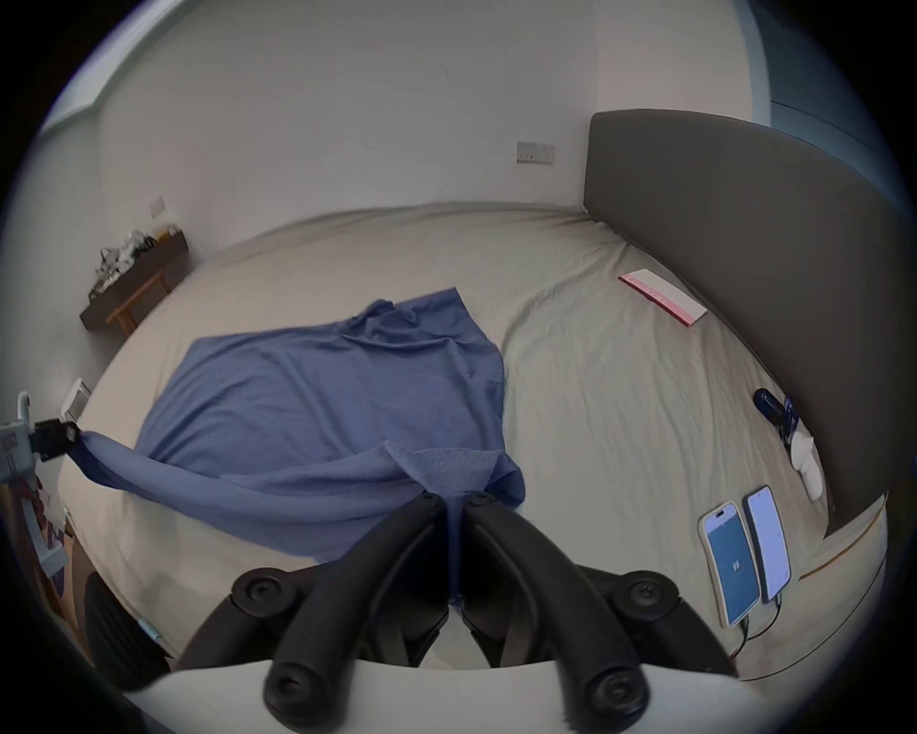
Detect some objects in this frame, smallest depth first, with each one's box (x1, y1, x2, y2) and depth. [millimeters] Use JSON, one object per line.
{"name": "white and pink box", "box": [619, 269, 707, 326], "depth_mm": 496}
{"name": "white wall socket", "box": [516, 141, 555, 164], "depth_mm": 936}

